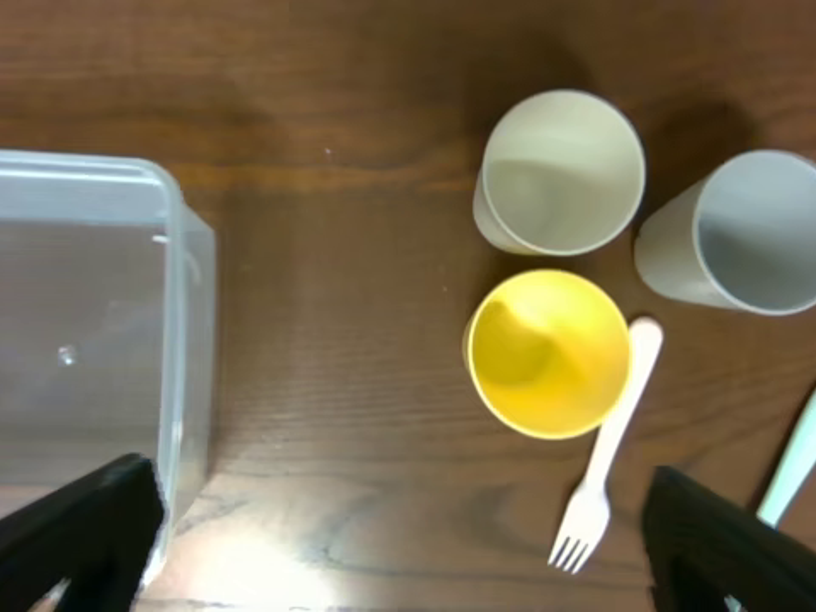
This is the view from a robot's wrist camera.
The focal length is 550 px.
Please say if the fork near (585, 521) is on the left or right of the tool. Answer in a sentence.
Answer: To bring the tool in line with the fork near (585, 521), nudge it right.
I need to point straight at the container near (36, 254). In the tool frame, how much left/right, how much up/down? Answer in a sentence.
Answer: The alignment correction needed for the container near (36, 254) in the gripper's own frame is 8.4 inches left and 1.5 inches down.
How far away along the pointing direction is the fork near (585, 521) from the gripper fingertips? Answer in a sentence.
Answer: The forward distance from the fingertips along the tool axis to the fork near (585, 521) is 6.7 inches.
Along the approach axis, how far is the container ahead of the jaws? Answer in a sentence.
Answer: In the pointing direction, the distance still to close between the jaws and the container is 9.3 inches.
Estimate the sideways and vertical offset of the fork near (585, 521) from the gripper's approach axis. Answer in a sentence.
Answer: In the gripper's frame, pointing the fingers straight at the fork near (585, 521) calls for a shift of 4.4 inches right and 7.1 inches down.
